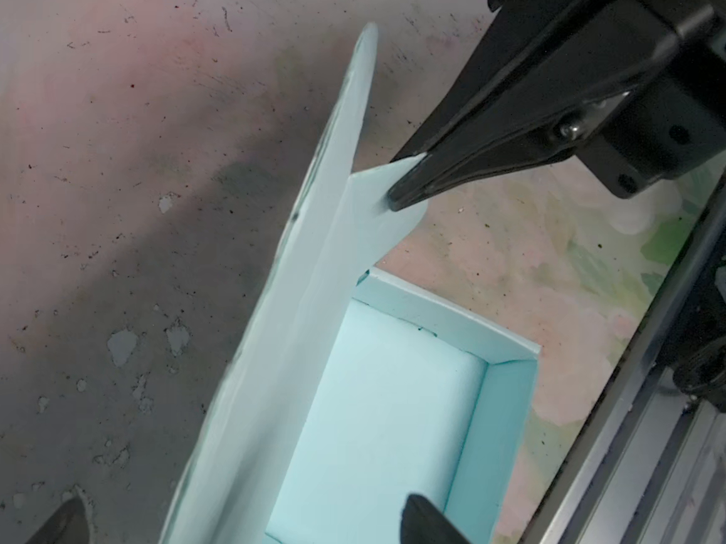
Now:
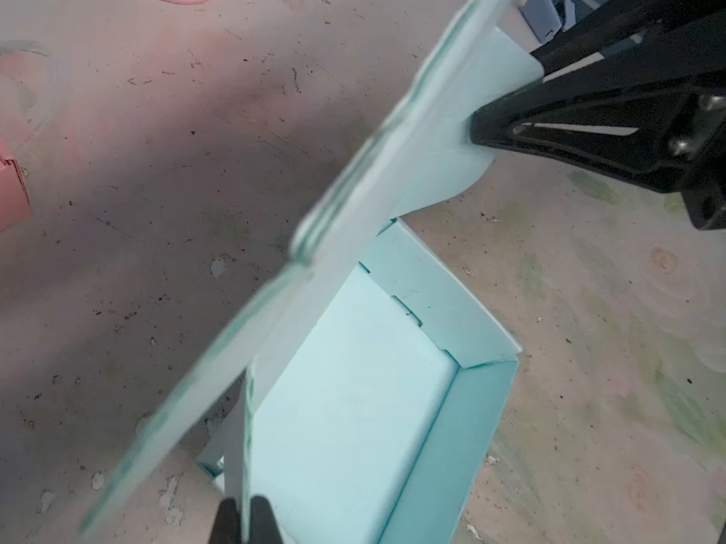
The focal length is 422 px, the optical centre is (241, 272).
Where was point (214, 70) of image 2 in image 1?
[147, 22]
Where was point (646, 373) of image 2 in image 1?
[558, 244]
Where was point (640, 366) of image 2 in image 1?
[554, 239]
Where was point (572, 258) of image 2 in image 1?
hidden
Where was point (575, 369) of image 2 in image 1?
[491, 249]
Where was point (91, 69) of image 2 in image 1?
[32, 40]
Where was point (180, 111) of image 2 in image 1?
[119, 67]
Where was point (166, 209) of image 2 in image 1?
[115, 160]
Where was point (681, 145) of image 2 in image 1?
moved
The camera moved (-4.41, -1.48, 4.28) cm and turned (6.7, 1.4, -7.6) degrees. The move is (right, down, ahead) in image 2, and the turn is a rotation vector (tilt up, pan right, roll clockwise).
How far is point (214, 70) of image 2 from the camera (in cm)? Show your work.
Same point in image 1: (147, 22)
Lens distortion: small, but non-square pixels can throw off triangulation
Depth by eye: about 34.9 cm
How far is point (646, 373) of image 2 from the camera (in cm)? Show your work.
Same point in image 1: (558, 244)
Lens distortion: small, but non-square pixels can throw off triangulation
Depth by eye: about 30.3 cm
